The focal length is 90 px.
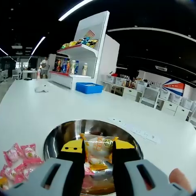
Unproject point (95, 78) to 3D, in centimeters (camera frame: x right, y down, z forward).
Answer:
(-4.2, -27.2, 116.2)

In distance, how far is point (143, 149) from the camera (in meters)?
0.244

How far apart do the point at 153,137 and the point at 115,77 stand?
2.484 m

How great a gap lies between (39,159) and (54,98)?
0.497 meters

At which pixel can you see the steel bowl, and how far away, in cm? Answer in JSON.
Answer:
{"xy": [59, 136], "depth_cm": 16.5}

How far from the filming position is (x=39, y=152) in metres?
0.161

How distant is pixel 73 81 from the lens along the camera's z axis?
35.97 inches

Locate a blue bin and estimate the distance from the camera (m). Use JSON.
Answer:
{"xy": [89, 87], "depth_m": 0.864}

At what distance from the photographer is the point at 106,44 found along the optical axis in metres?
2.632

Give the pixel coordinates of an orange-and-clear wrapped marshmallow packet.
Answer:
(98, 152)

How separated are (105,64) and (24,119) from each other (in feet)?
9.761

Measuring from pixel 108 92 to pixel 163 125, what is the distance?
79.2 cm

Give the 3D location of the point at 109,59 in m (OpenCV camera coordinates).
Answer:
(0.454, -1.466, 2.981)

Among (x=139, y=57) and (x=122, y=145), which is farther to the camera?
(x=139, y=57)

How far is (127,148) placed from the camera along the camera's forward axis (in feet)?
0.255

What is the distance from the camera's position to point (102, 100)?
74.4 cm

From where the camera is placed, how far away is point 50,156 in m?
0.105

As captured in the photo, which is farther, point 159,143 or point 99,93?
point 99,93

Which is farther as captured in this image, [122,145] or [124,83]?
[124,83]

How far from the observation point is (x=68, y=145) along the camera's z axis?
0.079 m
